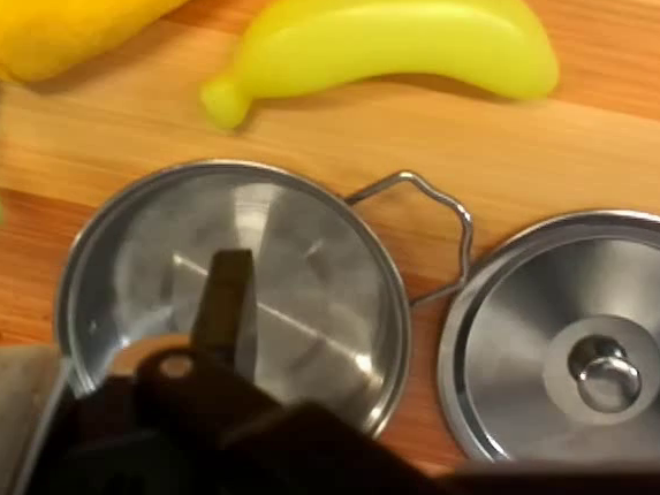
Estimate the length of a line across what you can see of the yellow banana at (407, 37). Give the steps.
Physical span ≈ 8.3 cm
Edge pixels: (233, 55), (543, 24)
Span in pixels = √((543 - 233)² + (55 - 24)²) = 312 px
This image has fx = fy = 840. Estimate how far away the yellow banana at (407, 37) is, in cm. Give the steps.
Depth = focal length · physical span / span in pixels = 840 · 8.3 / 312 = 22.3 cm
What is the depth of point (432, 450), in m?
0.27
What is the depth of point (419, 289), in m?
0.26
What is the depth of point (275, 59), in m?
0.23
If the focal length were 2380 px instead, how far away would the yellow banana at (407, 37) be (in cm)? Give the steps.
Depth = focal length · physical span / span in pixels = 2380 · 8.3 / 312 = 63.3 cm
